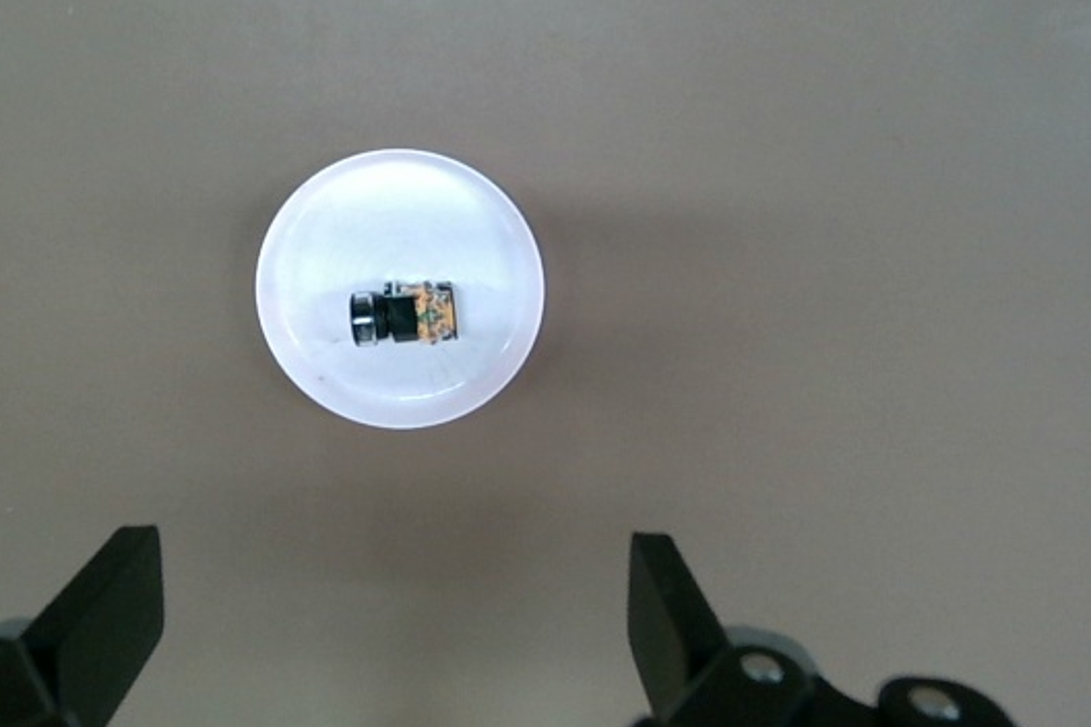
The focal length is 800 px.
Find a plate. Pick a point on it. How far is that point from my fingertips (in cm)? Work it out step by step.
Where the fingertips would meet: at (403, 552), depth ~ 16.4 cm
Plate: at (397, 215), depth ~ 52.1 cm
Ahead = object depth - fingertip depth = 52.1 - 16.4 = 35.7 cm
Right of the fingertips ~ -2.7 cm
Down from the fingertips ~ -8.9 cm
Distance = sqrt(ahead**2 + right**2 + down**2) = sqrt(35.7**2 + (-2.7)**2 + (-8.9)**2) = 36.9 cm
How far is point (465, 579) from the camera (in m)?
0.577
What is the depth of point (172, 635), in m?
0.586
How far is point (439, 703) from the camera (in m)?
0.599
